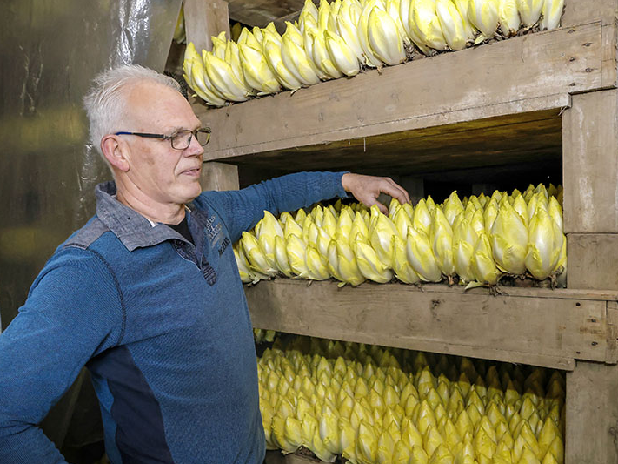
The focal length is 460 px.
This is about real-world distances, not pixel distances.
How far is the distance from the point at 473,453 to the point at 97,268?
114 centimetres

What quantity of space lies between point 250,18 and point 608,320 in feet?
6.42

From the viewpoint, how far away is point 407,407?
1.65m

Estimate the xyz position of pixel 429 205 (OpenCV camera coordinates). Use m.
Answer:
(0.38, -0.08, 1.43)

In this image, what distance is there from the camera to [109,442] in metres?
1.31

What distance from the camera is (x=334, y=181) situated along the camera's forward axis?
5.91 ft

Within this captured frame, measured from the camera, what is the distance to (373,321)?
145 centimetres

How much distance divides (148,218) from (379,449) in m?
1.01

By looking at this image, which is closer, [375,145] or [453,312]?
[453,312]

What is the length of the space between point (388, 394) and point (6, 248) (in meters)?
1.44

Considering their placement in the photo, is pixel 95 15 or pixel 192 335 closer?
pixel 192 335

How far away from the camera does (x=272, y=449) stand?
1787 mm

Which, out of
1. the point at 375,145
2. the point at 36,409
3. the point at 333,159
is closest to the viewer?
the point at 36,409

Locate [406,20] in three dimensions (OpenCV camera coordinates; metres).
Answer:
(0.27, -0.58, 1.28)

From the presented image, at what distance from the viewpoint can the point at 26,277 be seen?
1.75m

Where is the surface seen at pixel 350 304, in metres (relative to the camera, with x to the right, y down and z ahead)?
(0.14, 0.24, 1.51)

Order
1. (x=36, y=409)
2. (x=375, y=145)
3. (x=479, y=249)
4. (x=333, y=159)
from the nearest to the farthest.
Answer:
(x=36, y=409)
(x=479, y=249)
(x=375, y=145)
(x=333, y=159)

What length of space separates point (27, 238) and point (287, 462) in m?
1.23

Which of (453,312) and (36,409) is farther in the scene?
(453,312)

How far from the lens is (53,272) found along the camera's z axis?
108 cm

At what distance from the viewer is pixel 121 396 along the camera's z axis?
1207mm

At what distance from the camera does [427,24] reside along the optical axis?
1230mm

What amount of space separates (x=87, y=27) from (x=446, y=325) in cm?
161
